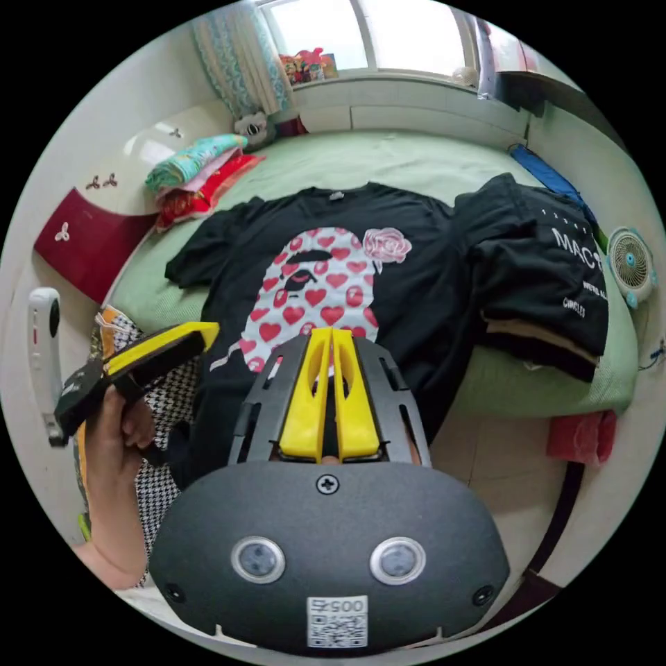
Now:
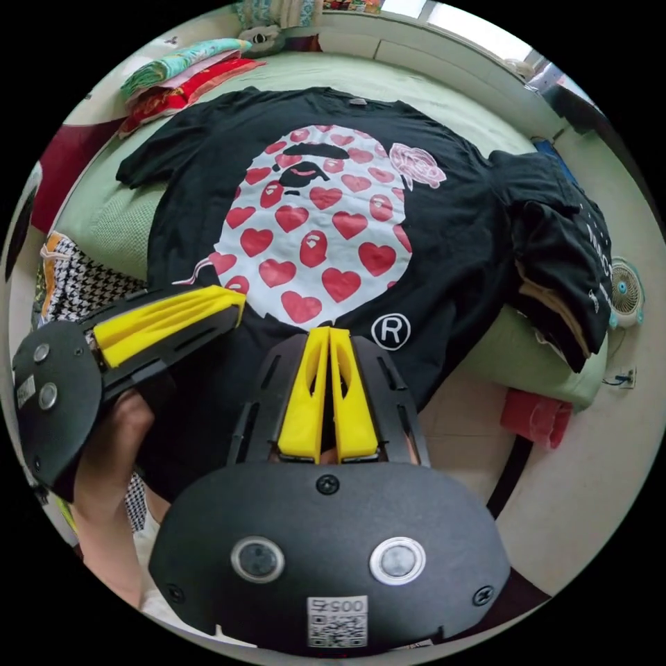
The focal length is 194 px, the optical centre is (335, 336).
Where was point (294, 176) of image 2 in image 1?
[294, 283]
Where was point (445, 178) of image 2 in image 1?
[410, 248]
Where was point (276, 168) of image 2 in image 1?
[282, 277]
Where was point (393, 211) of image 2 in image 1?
[364, 296]
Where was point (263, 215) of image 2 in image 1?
[274, 313]
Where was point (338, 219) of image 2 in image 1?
[324, 312]
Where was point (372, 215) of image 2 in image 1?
[348, 304]
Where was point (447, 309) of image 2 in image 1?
[415, 370]
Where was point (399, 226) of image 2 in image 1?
[368, 308]
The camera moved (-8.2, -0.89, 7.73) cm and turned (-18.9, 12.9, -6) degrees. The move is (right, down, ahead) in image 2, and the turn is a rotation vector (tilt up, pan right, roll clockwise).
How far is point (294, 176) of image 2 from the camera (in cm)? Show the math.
Match in image 1: (294, 283)
Lens distortion: too large to triangulate
Depth ≈ 21.1 cm
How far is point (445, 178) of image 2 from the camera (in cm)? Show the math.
Match in image 1: (410, 248)
Lens distortion: too large to triangulate
Depth ≈ 22.9 cm
